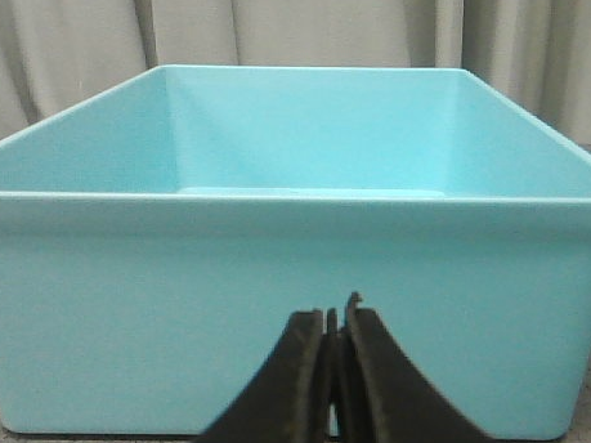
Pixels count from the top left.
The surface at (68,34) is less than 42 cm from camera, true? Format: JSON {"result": false}
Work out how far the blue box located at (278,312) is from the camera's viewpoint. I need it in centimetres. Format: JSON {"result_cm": 21.6}
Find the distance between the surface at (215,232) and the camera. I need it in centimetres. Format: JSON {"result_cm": 20.4}
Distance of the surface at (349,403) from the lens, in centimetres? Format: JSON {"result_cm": 10.3}
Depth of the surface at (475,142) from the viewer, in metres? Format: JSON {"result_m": 0.411}
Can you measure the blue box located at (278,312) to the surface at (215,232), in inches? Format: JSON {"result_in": 1.4}
